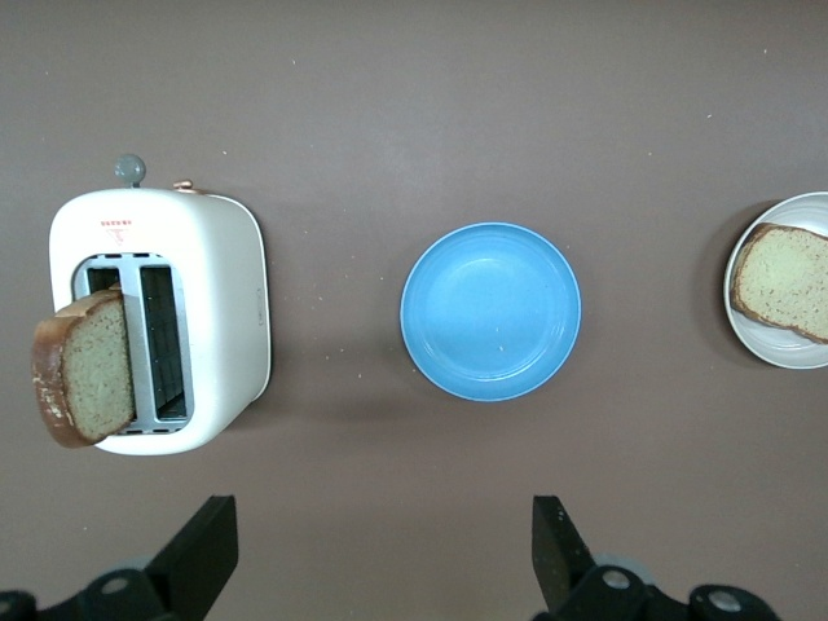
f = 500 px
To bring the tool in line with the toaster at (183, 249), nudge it left.
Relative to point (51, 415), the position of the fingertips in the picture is lower.
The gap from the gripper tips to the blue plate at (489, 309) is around 0.417 meters.
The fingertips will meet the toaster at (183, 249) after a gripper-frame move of 0.176 meters left, 0.095 meters up and 0.240 meters forward.
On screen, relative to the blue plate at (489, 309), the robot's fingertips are lower.
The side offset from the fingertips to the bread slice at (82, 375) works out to 0.228 meters left.
